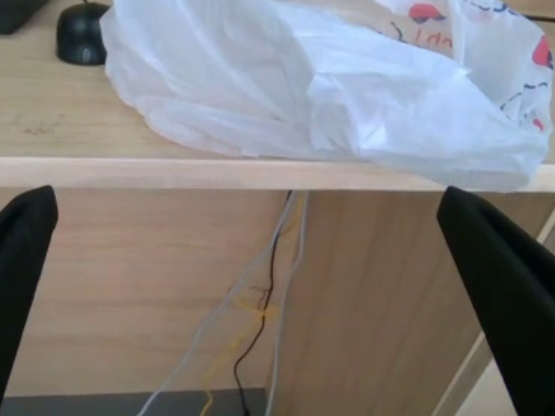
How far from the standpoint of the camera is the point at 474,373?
0.44 m

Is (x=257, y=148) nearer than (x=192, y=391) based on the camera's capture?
Yes

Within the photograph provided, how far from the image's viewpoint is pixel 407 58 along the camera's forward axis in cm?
18.3

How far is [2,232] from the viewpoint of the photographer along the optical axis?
99mm

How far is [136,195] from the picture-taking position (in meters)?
0.81

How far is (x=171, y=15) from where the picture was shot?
0.860 ft

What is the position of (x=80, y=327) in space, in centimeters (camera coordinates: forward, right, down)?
(96.8, -41.4, 25.2)

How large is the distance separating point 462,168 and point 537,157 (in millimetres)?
28

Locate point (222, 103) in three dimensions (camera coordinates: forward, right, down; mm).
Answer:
(256, -30, -55)

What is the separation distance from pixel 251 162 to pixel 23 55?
221 millimetres

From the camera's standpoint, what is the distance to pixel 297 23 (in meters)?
0.18

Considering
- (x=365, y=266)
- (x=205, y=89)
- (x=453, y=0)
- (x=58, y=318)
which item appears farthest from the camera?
(x=58, y=318)

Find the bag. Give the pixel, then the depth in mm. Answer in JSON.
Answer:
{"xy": [321, 47], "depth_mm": 177}

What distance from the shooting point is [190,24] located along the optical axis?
0.25m

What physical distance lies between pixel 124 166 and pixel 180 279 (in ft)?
2.31

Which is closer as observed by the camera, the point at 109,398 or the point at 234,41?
the point at 234,41

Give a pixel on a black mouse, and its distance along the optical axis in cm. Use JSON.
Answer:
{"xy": [80, 35], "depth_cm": 34.8}

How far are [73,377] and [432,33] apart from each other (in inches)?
40.12

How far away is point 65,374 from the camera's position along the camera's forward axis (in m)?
1.05
